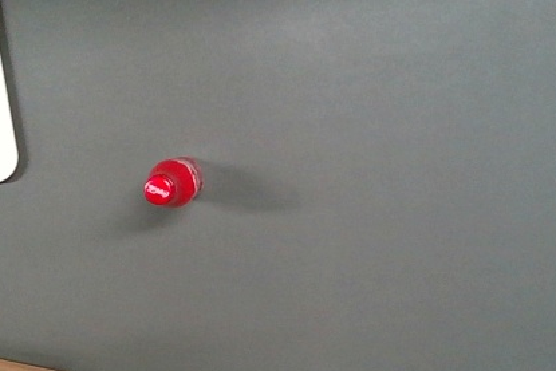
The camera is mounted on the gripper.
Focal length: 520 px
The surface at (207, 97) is 0 mm above the table.
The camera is 651 mm above the table.
